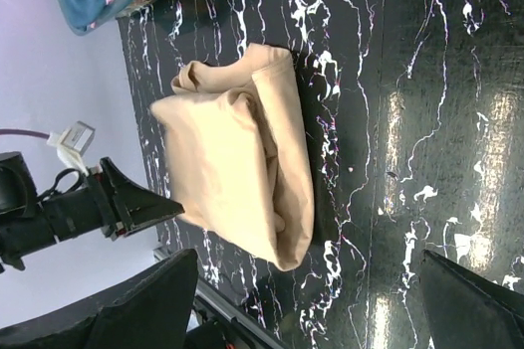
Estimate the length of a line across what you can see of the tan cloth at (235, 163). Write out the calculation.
Real size ≈ 22.4 cm
Endpoints: (218, 68), (253, 255)
Apparent size = √((253 − 218)² + (255 − 68)²) = 190 px
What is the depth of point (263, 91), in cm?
36.3
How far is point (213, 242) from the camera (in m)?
0.65
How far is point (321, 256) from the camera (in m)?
0.44
